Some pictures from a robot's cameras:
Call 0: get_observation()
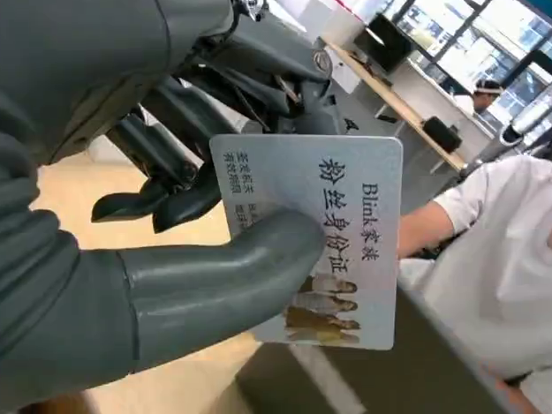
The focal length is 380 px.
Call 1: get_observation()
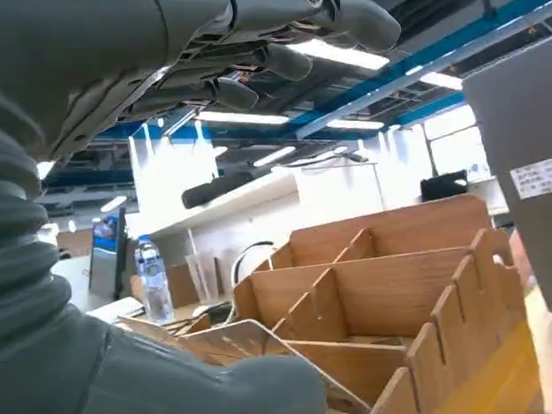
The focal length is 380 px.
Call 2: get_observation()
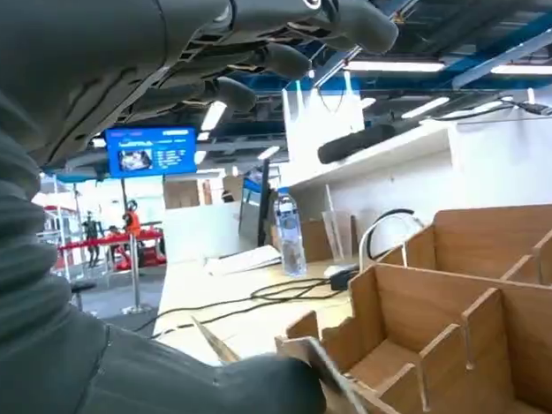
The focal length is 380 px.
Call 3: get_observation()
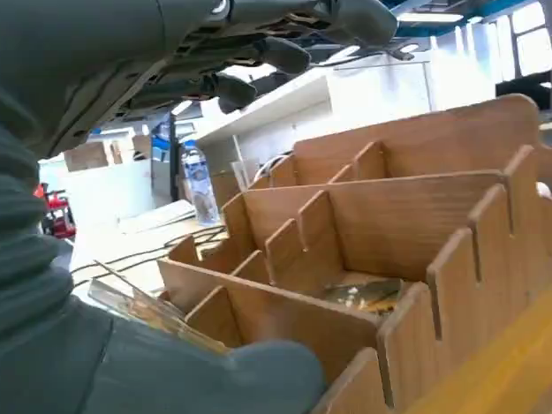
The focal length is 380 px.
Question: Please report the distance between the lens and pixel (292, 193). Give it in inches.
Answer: 9.9 inches

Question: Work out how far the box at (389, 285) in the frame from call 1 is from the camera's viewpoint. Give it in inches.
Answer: 9.3 inches

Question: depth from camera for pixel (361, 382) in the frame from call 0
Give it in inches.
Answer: 9.2 inches

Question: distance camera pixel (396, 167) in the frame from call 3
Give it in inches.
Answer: 9.4 inches

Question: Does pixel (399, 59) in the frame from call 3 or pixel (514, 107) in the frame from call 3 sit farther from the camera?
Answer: pixel (399, 59) in the frame from call 3

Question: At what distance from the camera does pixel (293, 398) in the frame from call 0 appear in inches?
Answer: 11.7 inches

